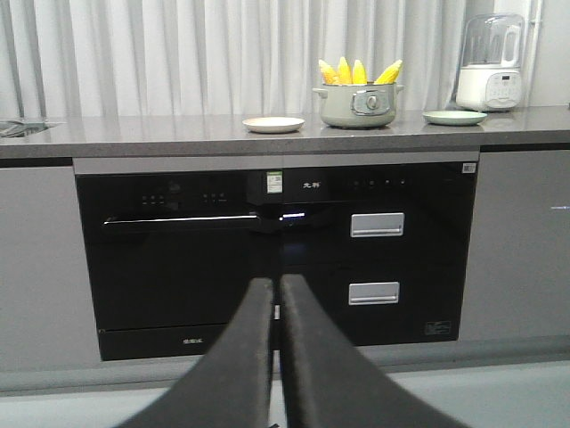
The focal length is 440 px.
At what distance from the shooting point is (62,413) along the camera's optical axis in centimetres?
133.9

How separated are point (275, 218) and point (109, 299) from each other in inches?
21.77

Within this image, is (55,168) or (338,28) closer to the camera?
(55,168)

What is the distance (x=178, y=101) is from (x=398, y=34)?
0.923 m

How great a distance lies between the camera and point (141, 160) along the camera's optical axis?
1228mm

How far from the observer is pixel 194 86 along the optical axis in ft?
5.884

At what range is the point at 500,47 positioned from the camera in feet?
5.519

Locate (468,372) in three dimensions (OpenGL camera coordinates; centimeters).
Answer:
(65.0, -59.6, -149.2)

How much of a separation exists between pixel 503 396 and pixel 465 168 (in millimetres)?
724

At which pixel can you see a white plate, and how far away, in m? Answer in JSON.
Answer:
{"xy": [273, 125], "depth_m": 1.363}

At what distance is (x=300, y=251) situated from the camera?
1.351 metres

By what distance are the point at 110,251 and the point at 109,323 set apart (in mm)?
241

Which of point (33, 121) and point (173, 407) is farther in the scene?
point (33, 121)

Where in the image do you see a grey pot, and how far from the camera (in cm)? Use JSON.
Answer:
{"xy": [356, 109], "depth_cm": 131.6}

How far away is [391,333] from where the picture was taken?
1.467 m

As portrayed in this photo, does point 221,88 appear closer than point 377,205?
No

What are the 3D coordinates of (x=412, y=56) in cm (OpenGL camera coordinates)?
(56.7, 56.7, -181.7)

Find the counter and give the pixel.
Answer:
(161, 135)

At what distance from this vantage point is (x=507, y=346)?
4.979 feet

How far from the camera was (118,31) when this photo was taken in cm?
172.4

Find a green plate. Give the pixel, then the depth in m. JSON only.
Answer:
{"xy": [454, 117], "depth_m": 1.384}
